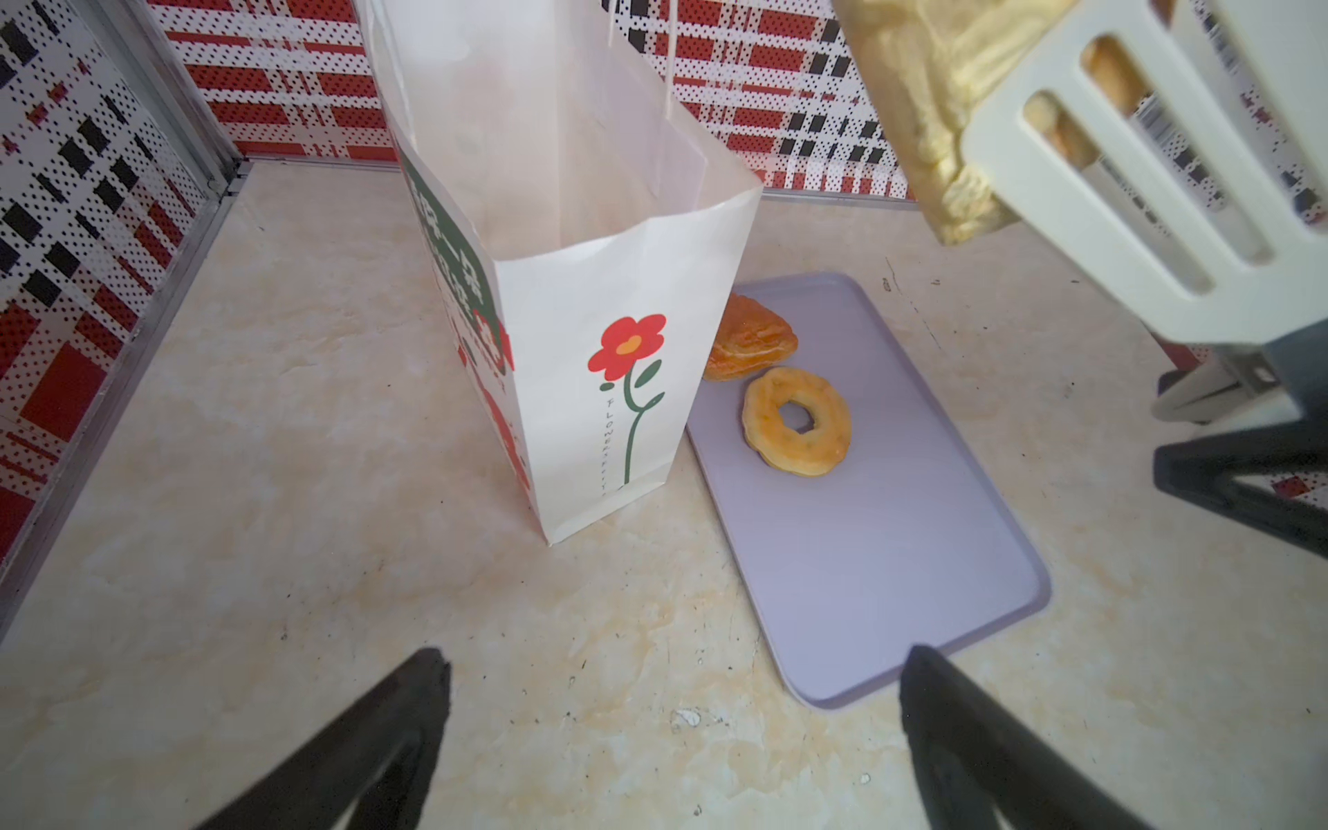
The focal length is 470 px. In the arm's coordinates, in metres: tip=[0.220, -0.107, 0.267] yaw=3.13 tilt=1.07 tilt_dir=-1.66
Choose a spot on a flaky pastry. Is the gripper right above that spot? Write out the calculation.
Flaky pastry: pixel (752, 337)
Where the gripper would land: (616, 728)
Gap right in the picture: about 0.112 m
Gap up in the picture: about 0.295 m
Picture right, in the arm's axes = (cos(yaw), sin(yaw)) = (cos(3.13), sin(3.13)) = (-1.000, 0.012)
Picture up, in the arm's axes = (-sin(yaw), cos(yaw)) = (-0.012, -1.000)
Move = gap right * picture right + gap up * picture up = 0.112 * (-1.000, 0.012) + 0.295 * (-0.012, -1.000) = (-0.116, -0.294) m
New position = tip + move = (0.220, -0.107) + (-0.116, -0.294) = (0.104, -0.401) m
Length of the move = sqrt((-0.116)^2 + (-0.294)^2) = 0.316 m
Lined up (within 0.02 m)? 0.316 >= 0.02, so no
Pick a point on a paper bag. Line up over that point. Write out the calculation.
Paper bag: pixel (595, 252)
Where the gripper would land: (616, 728)
Gap right in the picture: about -0.024 m
Gap up in the picture: about 0.118 m
Picture right, in the arm's axes = (cos(yaw), sin(yaw)) = (cos(3.13), sin(3.13)) = (-1.000, 0.012)
Picture up, in the arm's axes = (-sin(yaw), cos(yaw)) = (-0.012, -1.000)
Move = gap right * picture right + gap up * picture up = -0.024 * (-1.000, 0.012) + 0.118 * (-0.012, -1.000) = (0.023, -0.118) m
New position = tip + move = (0.220, -0.107) + (0.023, -0.118) = (0.243, -0.225) m
Length of the move = sqrt(0.023^2 + (-0.118)^2) = 0.120 m
Lined up to begin with (within 0.02 m)? 0.120 >= 0.02, so no
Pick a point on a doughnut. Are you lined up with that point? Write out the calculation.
Doughnut: pixel (795, 421)
Where the gripper would land: (616, 728)
Gap right in the picture: about 0.159 m
Gap up in the picture: about 0.233 m
Picture right, in the arm's axes = (cos(yaw), sin(yaw)) = (cos(3.13), sin(3.13)) = (-1.000, 0.012)
Picture up, in the arm's axes = (-sin(yaw), cos(yaw)) = (-0.012, -1.000)
Move = gap right * picture right + gap up * picture up = 0.159 * (-1.000, 0.012) + 0.233 * (-0.012, -1.000) = (-0.162, -0.231) m
New position = tip + move = (0.220, -0.107) + (-0.162, -0.231) = (0.058, -0.338) m
Length of the move = sqrt((-0.162)^2 + (-0.231)^2) = 0.282 m
Lined up (within 0.02 m)? 0.282 >= 0.02, so no
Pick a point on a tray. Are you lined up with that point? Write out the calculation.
Tray: pixel (898, 559)
Where the gripper would land: (616, 728)
Gap right in the picture: about 0.233 m
Gap up in the picture: about 0.112 m
Picture right, in the arm's axes = (cos(yaw), sin(yaw)) = (cos(3.13), sin(3.13)) = (-1.000, 0.012)
Picture up, in the arm's axes = (-sin(yaw), cos(yaw)) = (-0.012, -1.000)
Move = gap right * picture right + gap up * picture up = 0.233 * (-1.000, 0.012) + 0.112 * (-0.012, -1.000) = (-0.234, -0.109) m
New position = tip + move = (0.220, -0.107) + (-0.234, -0.109) = (-0.014, -0.216) m
Length of the move = sqrt((-0.234)^2 + (-0.109)^2) = 0.258 m
Lined up (within 0.02 m)? 0.258 >= 0.02, so no
